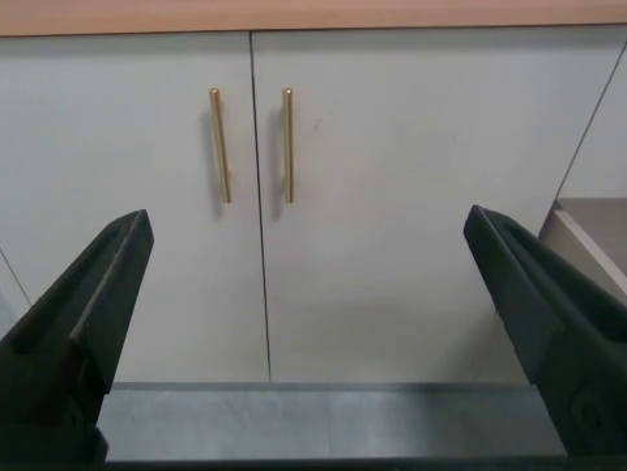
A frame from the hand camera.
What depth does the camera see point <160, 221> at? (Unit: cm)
Around 58.4 cm
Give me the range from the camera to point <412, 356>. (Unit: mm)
Around 807 mm
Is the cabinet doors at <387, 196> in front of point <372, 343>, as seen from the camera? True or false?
True
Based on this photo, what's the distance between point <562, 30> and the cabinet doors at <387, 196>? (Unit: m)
Around 0.258 m
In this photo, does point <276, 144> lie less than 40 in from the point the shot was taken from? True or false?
True
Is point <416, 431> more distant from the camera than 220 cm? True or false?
False
